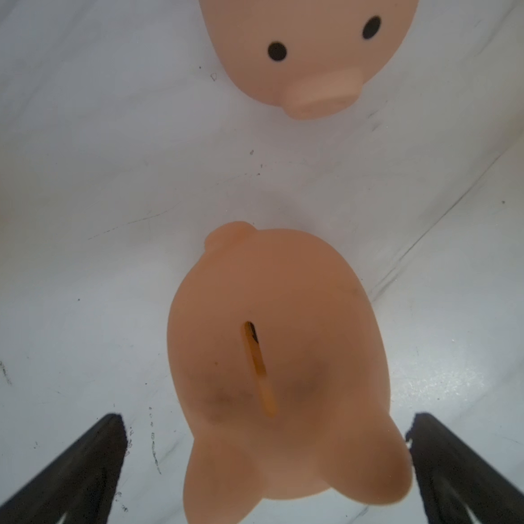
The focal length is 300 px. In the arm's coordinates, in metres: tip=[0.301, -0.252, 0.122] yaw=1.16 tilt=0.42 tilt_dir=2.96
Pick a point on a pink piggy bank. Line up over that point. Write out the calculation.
Pink piggy bank: at (301, 53)
Where the gripper would land: (285, 331)
Error right in the image ~ 0.010 m
Error up in the image ~ 0.125 m
Image right, in the arm's axes = (cos(yaw), sin(yaw)) = (cos(1.16), sin(1.16)) = (0.399, 0.917)
Image up, in the arm's axes = (-sin(yaw), cos(yaw)) = (-0.917, 0.399)
Move = error right * image right + error up * image up = 0.010 * (0.399, 0.917) + 0.125 * (-0.917, 0.399) = (-0.111, 0.059) m
Goal = tip + move = (0.301, -0.252) + (-0.111, 0.059) = (0.190, -0.193) m
Distance to move = sqrt((-0.111)**2 + 0.059**2) = 0.126 m
Lined up before moving (within 0.02 m)? 0.126 >= 0.02, so no
